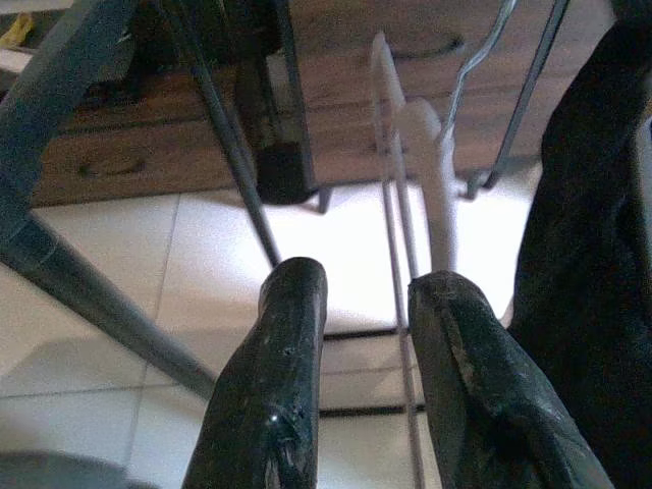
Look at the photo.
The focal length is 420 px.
Input: What's the range from the camera to the spot at (18, 416)? Report lengths in cm.
Output: Approximately 85.4 cm.
Input: Tell me by how much the spot at (507, 109) is farther from the camera than the spot at (287, 285). Report lengths in cm.
Output: Approximately 74.2 cm.
Input: Could you figure out which of the spot at (150, 421) and the spot at (257, 396) is farther away?
Output: The spot at (150, 421).
